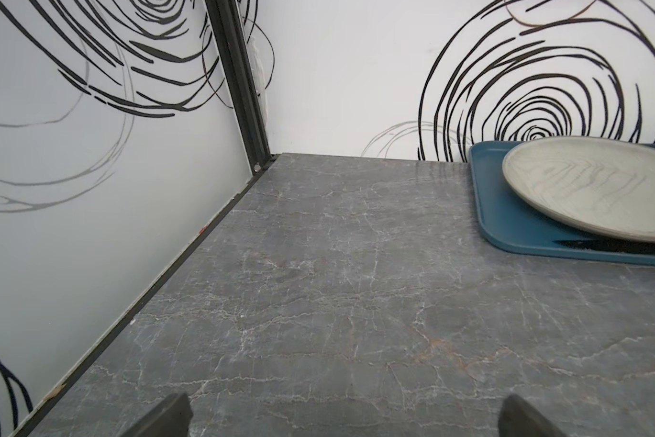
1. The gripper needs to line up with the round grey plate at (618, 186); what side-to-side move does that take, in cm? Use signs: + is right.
+30.1
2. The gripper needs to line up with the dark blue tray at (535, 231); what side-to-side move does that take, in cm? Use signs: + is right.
+19.0
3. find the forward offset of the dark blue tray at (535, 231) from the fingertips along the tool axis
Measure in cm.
21.9
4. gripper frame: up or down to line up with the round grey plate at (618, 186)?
down
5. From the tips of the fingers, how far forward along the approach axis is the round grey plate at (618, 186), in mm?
268
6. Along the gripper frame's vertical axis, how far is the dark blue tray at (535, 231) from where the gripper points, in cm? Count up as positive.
-6.3
